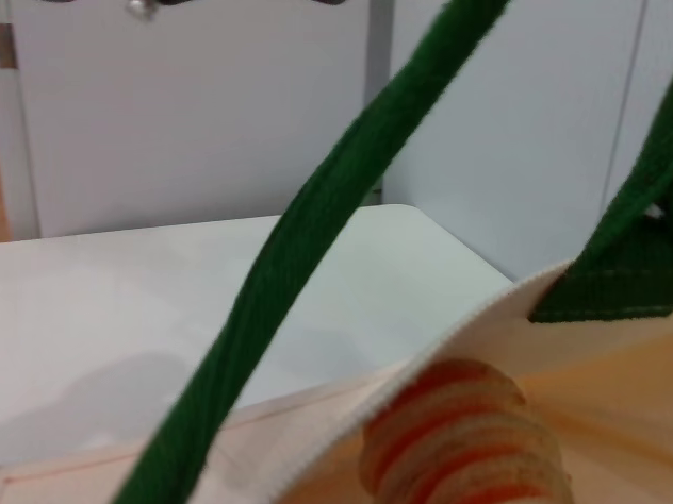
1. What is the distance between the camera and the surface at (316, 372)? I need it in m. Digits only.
0.539
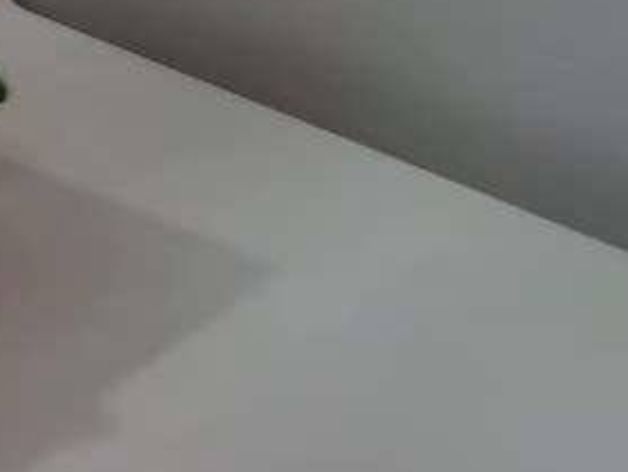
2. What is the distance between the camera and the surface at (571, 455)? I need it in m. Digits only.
0.329
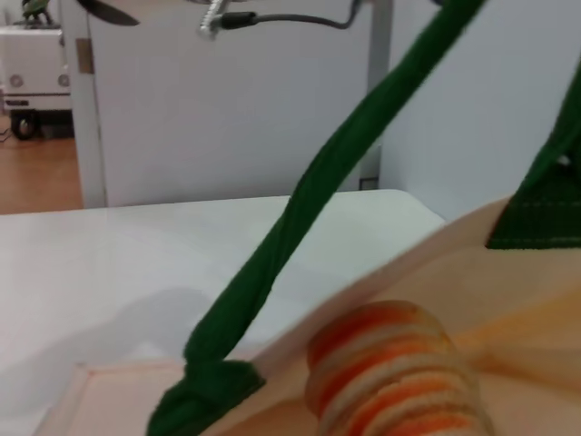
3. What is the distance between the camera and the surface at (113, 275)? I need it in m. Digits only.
0.630
